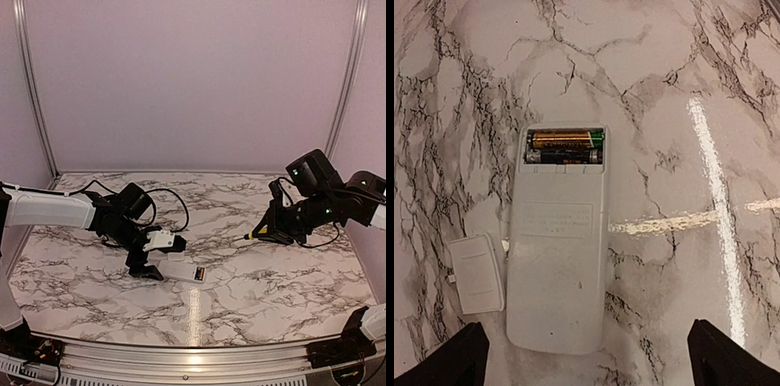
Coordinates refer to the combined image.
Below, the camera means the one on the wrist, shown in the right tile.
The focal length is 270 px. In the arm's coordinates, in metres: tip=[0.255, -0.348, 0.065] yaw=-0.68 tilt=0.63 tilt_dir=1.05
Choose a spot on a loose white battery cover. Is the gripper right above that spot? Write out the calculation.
Loose white battery cover: pixel (475, 273)
Going straight down, the gripper lands at: (597, 316)
Error right in the picture ~ -0.078 m
Error up in the picture ~ 0.020 m
Picture right, in the arm's axes = (cos(yaw), sin(yaw)) = (cos(-0.68), sin(-0.68)) = (0.778, -0.629)
Picture up, in the arm's axes = (-sin(yaw), cos(yaw)) = (0.629, 0.778)
Move = error right * picture right + error up * picture up = -0.078 * (0.778, -0.629) + 0.020 * (0.629, 0.778) = (-0.048, 0.065) m
Target = tip + move = (0.255, -0.348) + (-0.048, 0.065) = (0.207, -0.283) m
Length of the move = sqrt((-0.048)**2 + 0.065**2) = 0.081 m
Lined up (within 0.02 m)? 0.081 >= 0.02, so no
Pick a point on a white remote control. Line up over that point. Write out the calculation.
White remote control: pixel (557, 265)
Going straight down, the gripper lands at: (597, 316)
Error right in the picture ~ -0.021 m
Error up in the picture ~ 0.027 m
Picture right, in the arm's axes = (cos(yaw), sin(yaw)) = (cos(-0.68), sin(-0.68)) = (0.778, -0.629)
Picture up, in the arm's axes = (-sin(yaw), cos(yaw)) = (0.629, 0.778)
Move = error right * picture right + error up * picture up = -0.021 * (0.778, -0.629) + 0.027 * (0.629, 0.778) = (0.001, 0.034) m
Target = tip + move = (0.255, -0.348) + (0.001, 0.034) = (0.256, -0.314) m
Length of the move = sqrt(0.001**2 + 0.034**2) = 0.034 m
Lined up before the move (within 0.02 m)? 0.034 >= 0.02, so no
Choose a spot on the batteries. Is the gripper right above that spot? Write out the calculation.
Batteries: pixel (564, 146)
Going straight down, the gripper lands at: (597, 316)
Error right in the picture ~ -0.018 m
Error up in the picture ~ 0.094 m
Picture right, in the arm's axes = (cos(yaw), sin(yaw)) = (cos(-0.68), sin(-0.68)) = (0.778, -0.629)
Picture up, in the arm's axes = (-sin(yaw), cos(yaw)) = (0.629, 0.778)
Move = error right * picture right + error up * picture up = -0.018 * (0.778, -0.629) + 0.094 * (0.629, 0.778) = (0.045, 0.084) m
Target = tip + move = (0.255, -0.348) + (0.045, 0.084) = (0.300, -0.264) m
Length of the move = sqrt(0.045**2 + 0.084**2) = 0.095 m
Lined up (within 0.02 m)? 0.095 >= 0.02, so no
